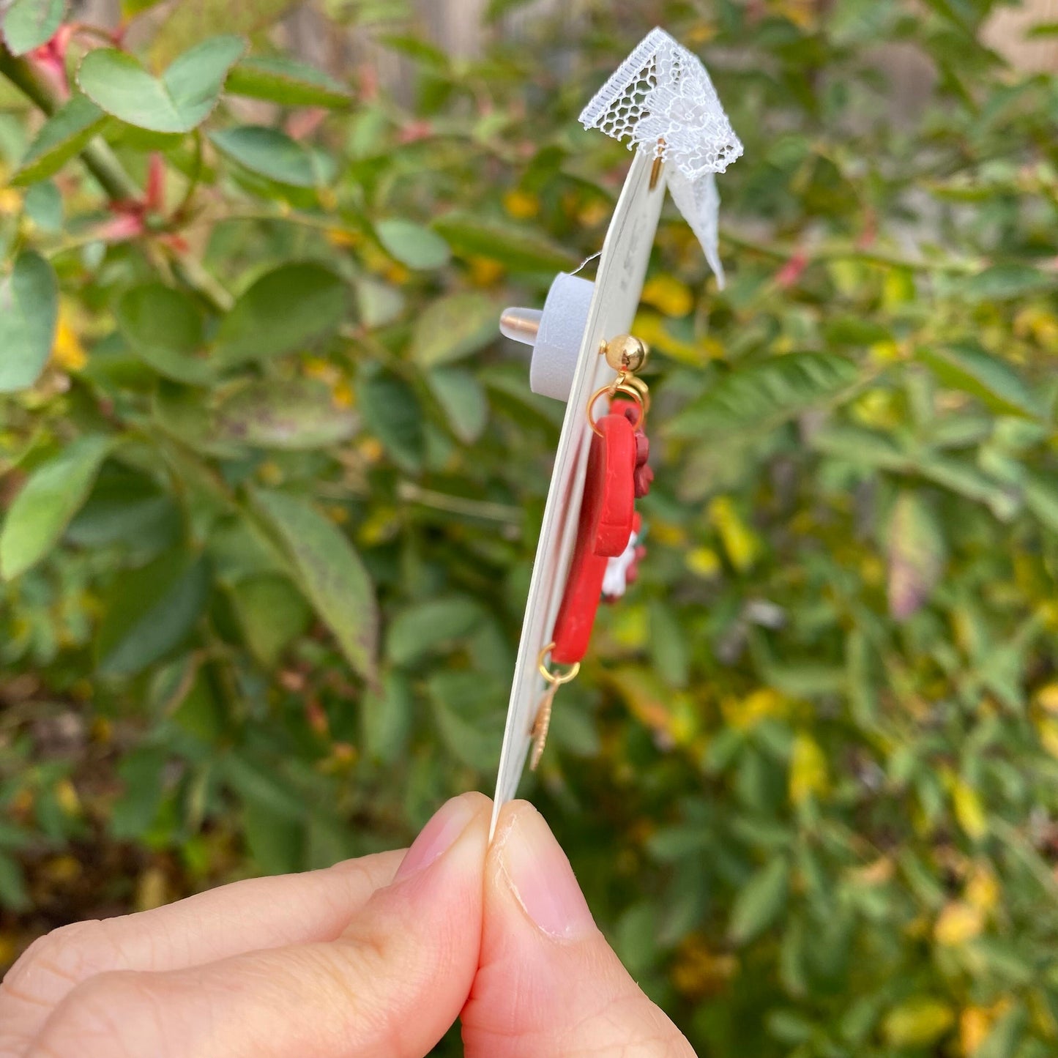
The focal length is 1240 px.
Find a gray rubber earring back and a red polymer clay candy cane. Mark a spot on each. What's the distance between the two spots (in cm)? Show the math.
Gray rubber earring back: at (553, 333), depth ≈ 12.6 cm
Red polymer clay candy cane: at (604, 526), depth ≈ 11.5 cm
Offset across the image ≈ 2.0 cm
Depth offset = 12.6 − 11.5 = 1.1 cm
Straight-line distance = √(offset across the image² + depth offset²) = √(2.0² + 1.1²) = 2.3 cm
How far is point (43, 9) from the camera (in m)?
0.132
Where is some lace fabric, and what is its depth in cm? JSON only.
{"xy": [672, 128], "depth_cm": 11.5}
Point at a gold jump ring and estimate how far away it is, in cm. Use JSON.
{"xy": [613, 392], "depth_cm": 12.8}
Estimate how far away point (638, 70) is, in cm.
11.8
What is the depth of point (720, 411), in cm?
18.5
